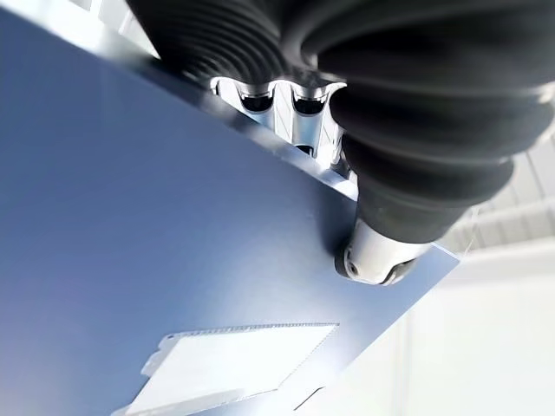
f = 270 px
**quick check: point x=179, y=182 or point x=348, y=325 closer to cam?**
Point x=179, y=182

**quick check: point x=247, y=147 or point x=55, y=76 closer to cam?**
Point x=55, y=76

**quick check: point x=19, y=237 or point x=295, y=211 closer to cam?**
Point x=19, y=237

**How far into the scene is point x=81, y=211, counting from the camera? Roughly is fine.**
7 centimetres

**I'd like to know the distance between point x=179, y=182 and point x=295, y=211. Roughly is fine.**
4 centimetres

